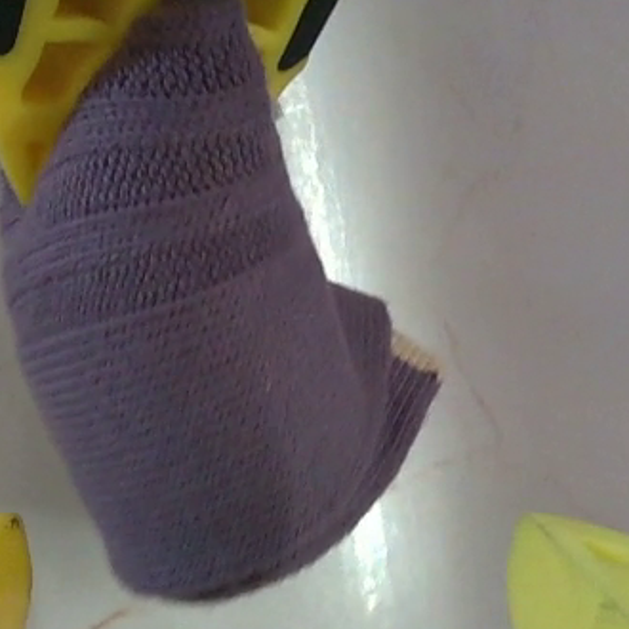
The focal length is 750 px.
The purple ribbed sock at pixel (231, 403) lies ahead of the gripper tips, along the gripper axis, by 0.021 meters.
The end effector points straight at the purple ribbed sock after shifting 0.006 meters to the left and 0.008 meters up.
